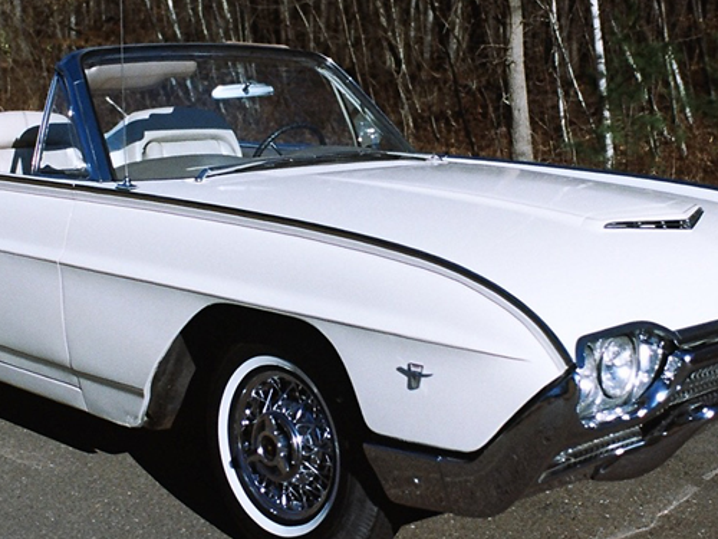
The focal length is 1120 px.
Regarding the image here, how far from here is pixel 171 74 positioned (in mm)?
4115

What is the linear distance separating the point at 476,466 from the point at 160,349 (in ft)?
3.55

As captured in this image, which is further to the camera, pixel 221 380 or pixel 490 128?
pixel 490 128

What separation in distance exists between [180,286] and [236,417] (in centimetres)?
41

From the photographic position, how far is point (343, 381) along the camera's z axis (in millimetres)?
2896

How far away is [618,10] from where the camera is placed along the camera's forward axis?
11351mm

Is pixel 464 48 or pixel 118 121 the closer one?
pixel 118 121

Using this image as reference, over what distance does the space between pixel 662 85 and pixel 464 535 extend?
25.3 feet

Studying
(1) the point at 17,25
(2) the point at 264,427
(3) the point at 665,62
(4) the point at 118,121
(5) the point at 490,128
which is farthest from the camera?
(1) the point at 17,25

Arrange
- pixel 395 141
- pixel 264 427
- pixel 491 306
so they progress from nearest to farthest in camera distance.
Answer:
pixel 491 306, pixel 264 427, pixel 395 141

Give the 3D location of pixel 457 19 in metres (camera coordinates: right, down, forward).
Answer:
(1.20, -3.06, 13.67)

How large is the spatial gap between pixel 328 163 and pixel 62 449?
140 cm

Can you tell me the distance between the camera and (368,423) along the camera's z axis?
2.77 metres

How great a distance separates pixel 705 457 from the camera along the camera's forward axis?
3.91 metres

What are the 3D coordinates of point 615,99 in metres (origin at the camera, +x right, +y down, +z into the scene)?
(2.17, -1.44, 9.61)

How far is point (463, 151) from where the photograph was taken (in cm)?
1203

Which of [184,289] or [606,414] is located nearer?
[606,414]

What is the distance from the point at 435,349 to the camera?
263cm

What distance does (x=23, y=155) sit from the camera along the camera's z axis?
4.15 meters

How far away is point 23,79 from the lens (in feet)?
52.2

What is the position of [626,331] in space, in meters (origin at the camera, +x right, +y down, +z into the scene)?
(0.62, 0.14, 2.67)

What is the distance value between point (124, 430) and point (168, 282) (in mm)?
1161

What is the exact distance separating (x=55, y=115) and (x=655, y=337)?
233 cm
